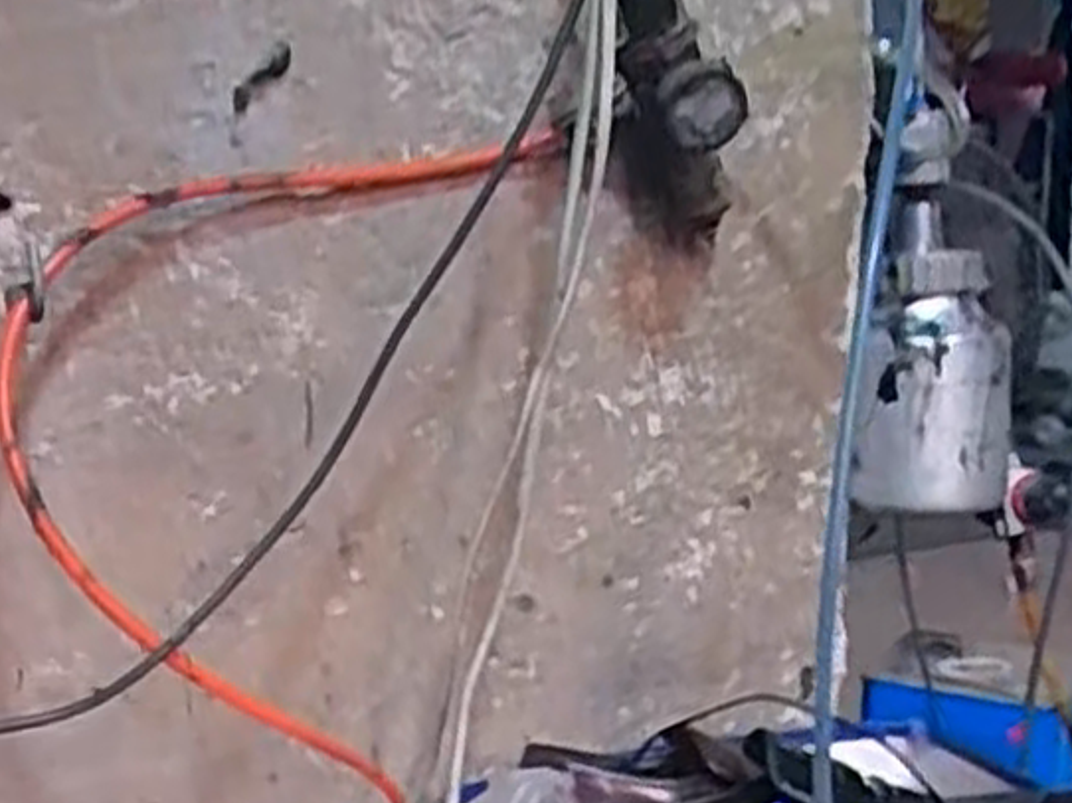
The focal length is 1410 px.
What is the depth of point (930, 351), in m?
0.841
